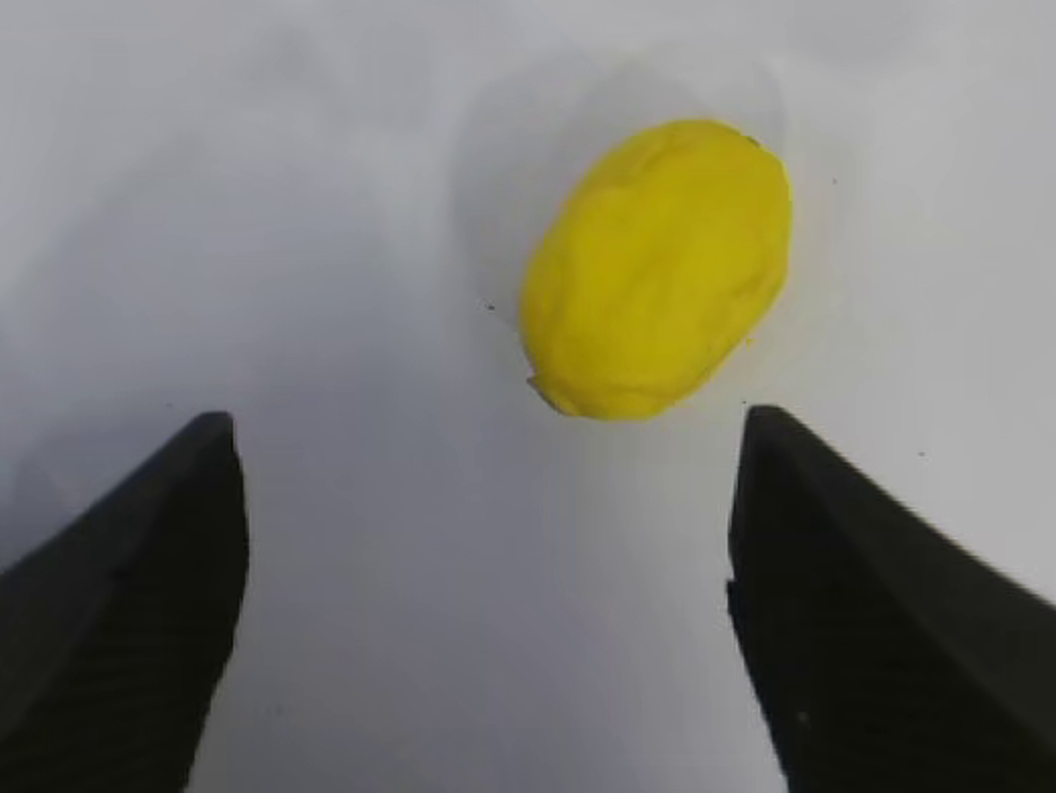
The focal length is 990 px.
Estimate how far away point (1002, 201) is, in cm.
22.0
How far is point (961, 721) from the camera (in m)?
0.067
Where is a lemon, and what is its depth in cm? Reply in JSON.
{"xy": [659, 268], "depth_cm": 19.6}
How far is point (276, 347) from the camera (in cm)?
27.9
